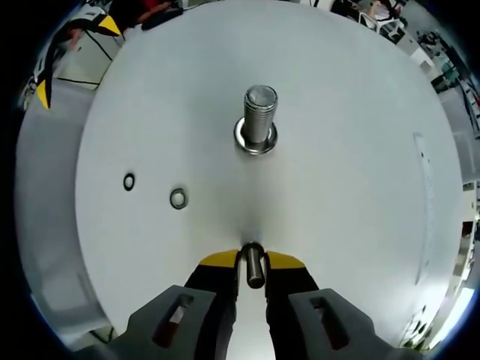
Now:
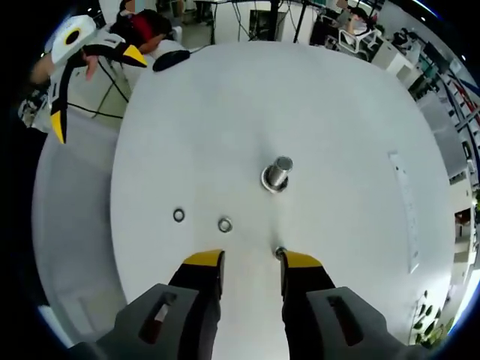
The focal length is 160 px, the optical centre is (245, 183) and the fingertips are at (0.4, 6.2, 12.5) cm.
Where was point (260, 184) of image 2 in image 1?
[236, 143]
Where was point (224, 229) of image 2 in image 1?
[177, 204]
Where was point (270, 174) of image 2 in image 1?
[246, 124]
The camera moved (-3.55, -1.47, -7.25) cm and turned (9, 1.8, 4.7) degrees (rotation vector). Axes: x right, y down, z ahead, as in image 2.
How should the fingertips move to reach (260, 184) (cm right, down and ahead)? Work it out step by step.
In image 1: (236, 143)
Lens distortion: small
Without the rotation = (236, 143) rotated by (-9, -1.8, -4.7) degrees = (229, 170)
Shift in x = 229 - 260 = -31 px
Pixels from centre = 229 - 245 = -16 px
Depth = (focal length * move right - pixels from centre * move ahead) / shift = (160 * (-3.55) - (-16) * (-7.25)) / (-31) = (-568 - 116) / (-31) = -684 / (-31) = 22.1 cm
Right of the camera = (x - centre x) * depth / focal length = (260 - 245) * 22.1 / 160 = 2.1 cm
Down from the camera = (y - centre y) * depth / focal length = (184 - 183) * 22.1 / 160 = 0.1 cm
Offset = (right, down, depth) - fingertips = (2.1, 0.1, 22.1) - (0.4, 6.2, 12.5) = (1.7, -6.1, 9.6) cm
Is that point where the fingertips would close? no
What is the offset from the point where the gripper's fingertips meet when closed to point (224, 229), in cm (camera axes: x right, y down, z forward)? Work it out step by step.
In image 1: (177, 204)
Lens distortion: small
Without the rotation = (177, 204) rotated by (-9, -1.8, -4.7) degrees = (171, 237)
Shift in x = 171 - 224 = -53 px
Pixels from centre = 171 - 245 = -74 px
Depth = (focal length * move right - pixels from centre * move ahead) / shift = (160 * (-3.55) - (-74) * (-7.25)) / (-53) = (-568 - 536.5) / (-53) = -1104.5 / (-53) = 20.8 cm
Right of the camera ~ -2.8 cm
Down from the camera ~ 6.2 cm
Offset = (right, down, depth) - fingertips = (-2.8, 6.2, 20.8) - (0.4, 6.2, 12.5) = (-3.2, 0.0, 8.3) cm
Is that point where the fingertips would close? no
